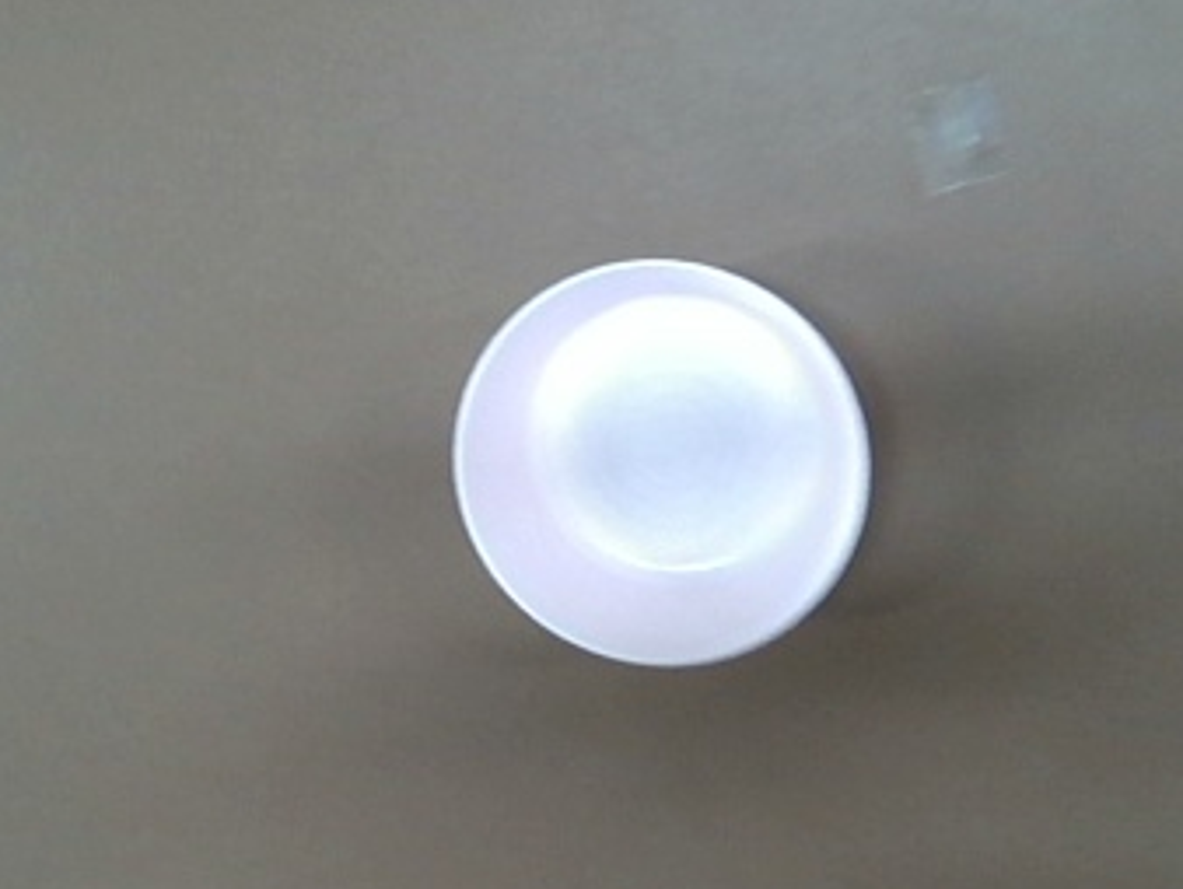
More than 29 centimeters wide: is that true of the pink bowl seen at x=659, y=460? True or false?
false
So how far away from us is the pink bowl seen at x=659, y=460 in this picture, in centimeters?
About 42.9 centimeters from the camera.
